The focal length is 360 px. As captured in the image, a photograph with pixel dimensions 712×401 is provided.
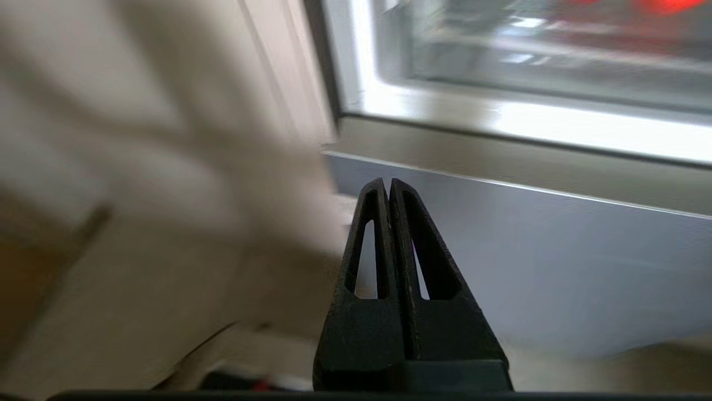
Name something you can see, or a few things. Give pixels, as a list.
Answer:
- fruit (667, 4)

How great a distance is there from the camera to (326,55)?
0.419m
